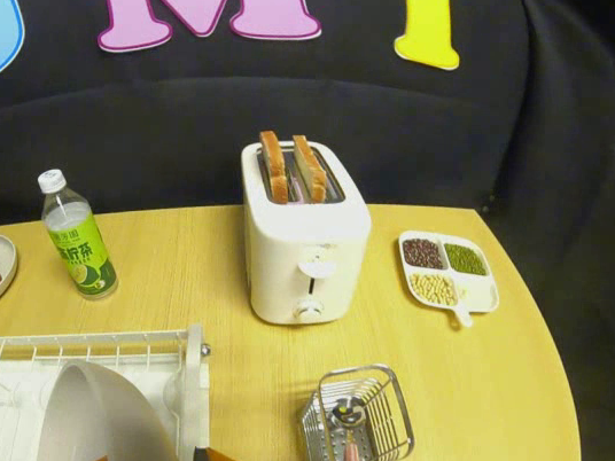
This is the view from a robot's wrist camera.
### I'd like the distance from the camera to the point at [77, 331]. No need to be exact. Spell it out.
fifteen inches

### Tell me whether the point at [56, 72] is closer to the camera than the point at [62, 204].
no

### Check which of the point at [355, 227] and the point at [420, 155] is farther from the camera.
the point at [420, 155]

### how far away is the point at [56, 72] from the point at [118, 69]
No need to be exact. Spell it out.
four inches

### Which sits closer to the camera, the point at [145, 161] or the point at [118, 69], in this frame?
the point at [118, 69]

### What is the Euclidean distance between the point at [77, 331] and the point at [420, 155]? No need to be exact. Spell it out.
twenty-nine inches

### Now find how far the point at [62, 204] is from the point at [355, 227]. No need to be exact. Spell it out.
twelve inches

